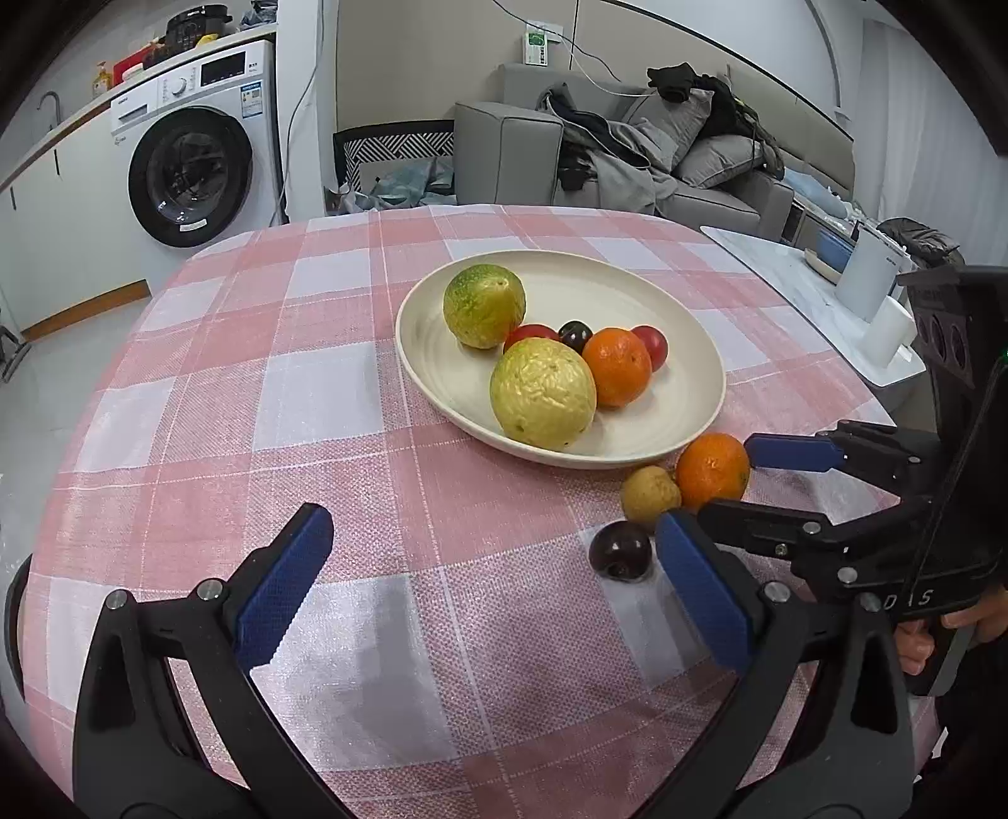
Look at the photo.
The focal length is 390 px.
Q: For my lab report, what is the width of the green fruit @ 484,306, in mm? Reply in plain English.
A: The estimated width of the green fruit @ 484,306 is 44 millimeters.
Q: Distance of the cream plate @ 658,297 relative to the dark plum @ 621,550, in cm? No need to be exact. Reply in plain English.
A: A straight line from the dark plum @ 621,550 to the cream plate @ 658,297 would be 20 centimeters long.
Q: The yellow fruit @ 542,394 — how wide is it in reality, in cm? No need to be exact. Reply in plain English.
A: The real width of the yellow fruit @ 542,394 is roughly 5 centimeters.
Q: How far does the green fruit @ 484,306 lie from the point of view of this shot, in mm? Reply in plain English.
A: From the viewpoint of this photo, the green fruit @ 484,306 is 199 millimeters away.
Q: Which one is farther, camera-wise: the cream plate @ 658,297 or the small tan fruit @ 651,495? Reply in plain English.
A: Between the cream plate @ 658,297 and the small tan fruit @ 651,495, the object deeper in the scene is the cream plate.
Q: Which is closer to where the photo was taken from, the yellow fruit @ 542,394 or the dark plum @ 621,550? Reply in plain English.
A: In this photo, of the yellow fruit @ 542,394 and the dark plum @ 621,550, the one closer to the camera is the dark plum.
